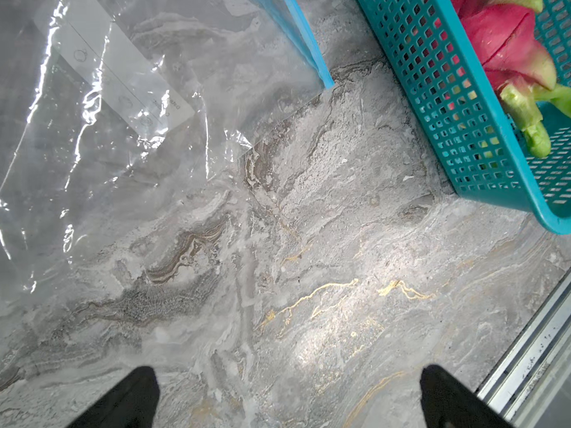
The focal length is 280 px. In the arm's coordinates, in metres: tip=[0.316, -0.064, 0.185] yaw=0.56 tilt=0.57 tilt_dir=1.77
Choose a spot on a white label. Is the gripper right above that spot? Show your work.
White label: at (117, 75)
Spot straight below the gripper: (251, 294)
Error right in the image: about -0.120 m
Error up in the image: about 0.185 m
Image right, in the arm's axes = (cos(yaw), sin(yaw)) = (cos(0.56), sin(0.56)) = (0.847, 0.531)
Image up, in the arm's axes = (-sin(yaw), cos(yaw)) = (-0.531, 0.847)
Move = error right * image right + error up * image up = -0.120 * (0.847, 0.531) + 0.185 * (-0.531, 0.847) = (-0.200, 0.093) m
Goal = tip + move = (0.316, -0.064) + (-0.200, 0.093) = (0.116, 0.029) m
Distance to move = sqrt((-0.200)^2 + 0.093^2) = 0.221 m
Lined up (within 0.02 m)? 0.221 >= 0.02, so no
